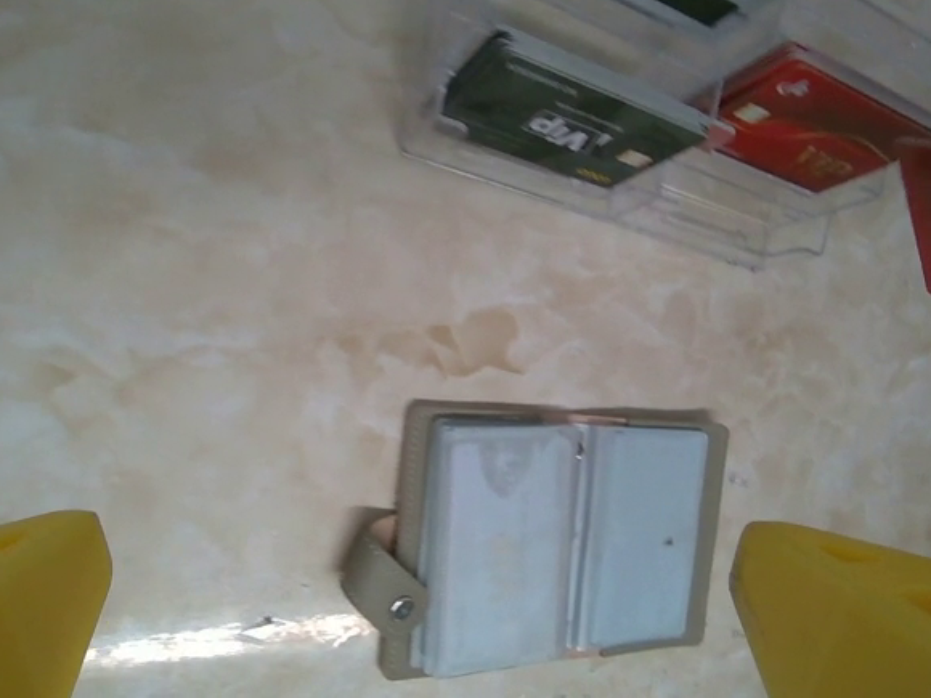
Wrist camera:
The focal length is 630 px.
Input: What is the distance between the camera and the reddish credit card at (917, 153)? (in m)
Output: 0.244 metres
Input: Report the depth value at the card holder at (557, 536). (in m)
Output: 0.256 metres
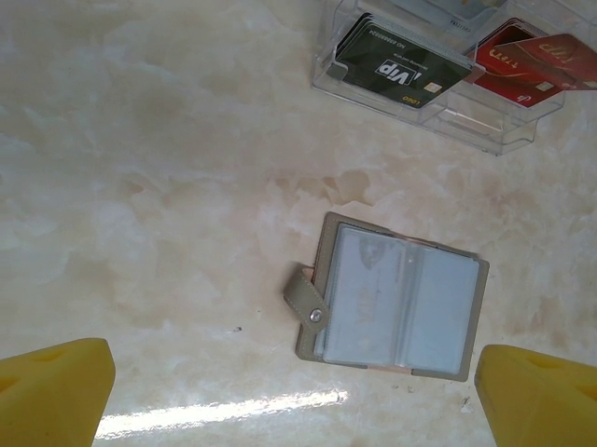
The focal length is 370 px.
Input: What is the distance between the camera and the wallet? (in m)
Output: 0.273 metres
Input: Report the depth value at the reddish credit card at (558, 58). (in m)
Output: 0.256 metres
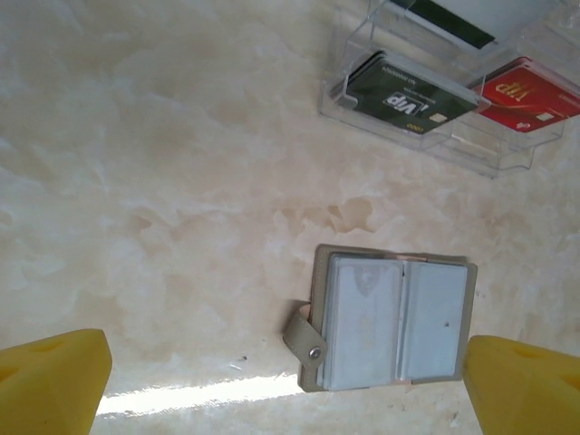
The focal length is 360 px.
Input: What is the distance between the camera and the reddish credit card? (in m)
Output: 0.260 metres
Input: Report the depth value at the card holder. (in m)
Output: 0.290 metres
